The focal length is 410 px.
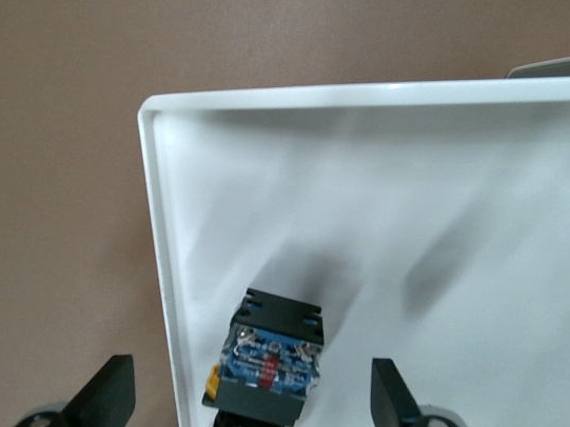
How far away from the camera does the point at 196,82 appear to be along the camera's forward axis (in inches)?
11.11

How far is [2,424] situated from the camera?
37.6 centimetres

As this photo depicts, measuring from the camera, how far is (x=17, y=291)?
0.335 metres

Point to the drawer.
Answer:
(365, 95)

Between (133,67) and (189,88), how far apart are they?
1.60 inches

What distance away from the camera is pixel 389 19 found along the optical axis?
26.6 cm

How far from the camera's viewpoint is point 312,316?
16.1cm

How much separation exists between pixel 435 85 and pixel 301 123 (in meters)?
0.052

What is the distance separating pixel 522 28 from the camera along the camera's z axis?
26.4 centimetres

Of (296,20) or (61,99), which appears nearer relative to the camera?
(296,20)

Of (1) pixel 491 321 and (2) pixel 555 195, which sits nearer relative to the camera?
(2) pixel 555 195

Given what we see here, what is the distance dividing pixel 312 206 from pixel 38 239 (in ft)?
0.864

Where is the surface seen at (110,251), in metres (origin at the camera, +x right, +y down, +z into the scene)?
(-0.139, 0.031, 0.321)

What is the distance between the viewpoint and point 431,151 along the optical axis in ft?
0.471

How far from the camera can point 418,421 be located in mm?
108

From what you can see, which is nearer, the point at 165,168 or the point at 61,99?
the point at 165,168

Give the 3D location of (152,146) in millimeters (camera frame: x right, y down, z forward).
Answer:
(-47, -24, 145)

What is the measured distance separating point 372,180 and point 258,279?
0.062 meters
